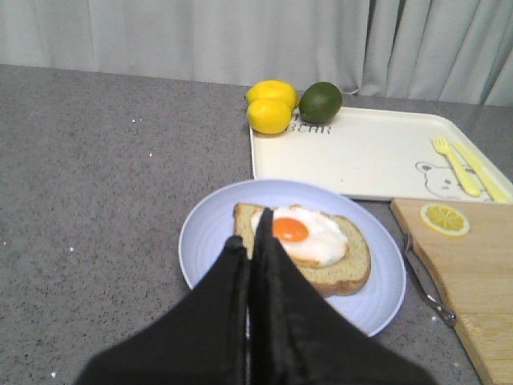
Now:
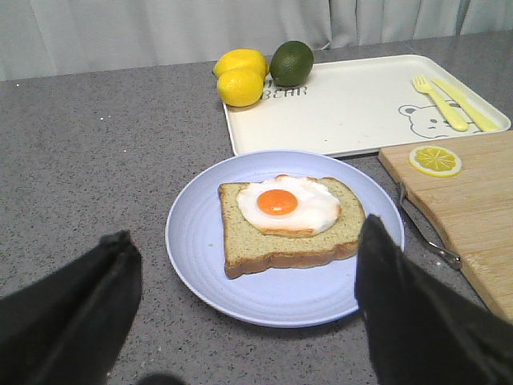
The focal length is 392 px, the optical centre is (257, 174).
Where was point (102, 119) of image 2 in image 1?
[133, 121]
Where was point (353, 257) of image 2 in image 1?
[353, 296]
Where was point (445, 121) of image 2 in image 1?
[458, 184]
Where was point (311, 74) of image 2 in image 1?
[337, 116]
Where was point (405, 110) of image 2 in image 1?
[421, 166]
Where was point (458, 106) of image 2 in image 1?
[473, 172]
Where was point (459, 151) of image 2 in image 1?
[469, 215]
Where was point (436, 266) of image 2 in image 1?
[430, 320]
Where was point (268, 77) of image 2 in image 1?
[296, 111]
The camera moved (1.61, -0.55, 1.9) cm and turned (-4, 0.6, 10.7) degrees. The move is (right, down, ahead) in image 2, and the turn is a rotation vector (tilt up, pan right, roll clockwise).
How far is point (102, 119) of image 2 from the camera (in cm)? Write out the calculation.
Match in image 1: (133, 121)
Lens distortion: small
With the camera's turn undone = (133, 121) rotated by (4, -0.6, -10.7) degrees = (117, 118)
Parallax in x = 117 - 102 = 15 px
Pixels from centre = 117 - 257 = -140 px
Depth = (focal length * move right - pixels from centre * move ahead) / parallax = (392 * 1.61 - (-140) * 1.9) / 15 = (631.12 - (-266)) / 15 = 897.12 / 15 = 59.8 cm
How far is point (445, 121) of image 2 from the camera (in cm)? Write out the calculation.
Match in image 1: (458, 184)
Lens distortion: small
With the camera's turn undone = (458, 184) rotated by (4, -0.6, -10.7) degrees = (449, 120)
Parallax in x = 449 - 445 = 4 px, too small to triangulate
Estimated depth ≈ 55.4 cm
